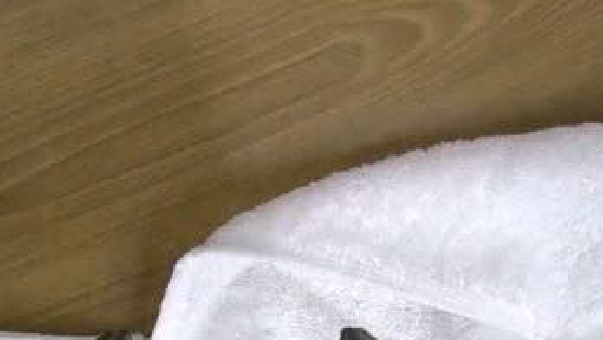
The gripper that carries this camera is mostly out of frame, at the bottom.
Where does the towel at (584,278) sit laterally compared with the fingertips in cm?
right by 13 cm
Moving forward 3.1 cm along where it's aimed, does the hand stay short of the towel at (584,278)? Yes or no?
yes
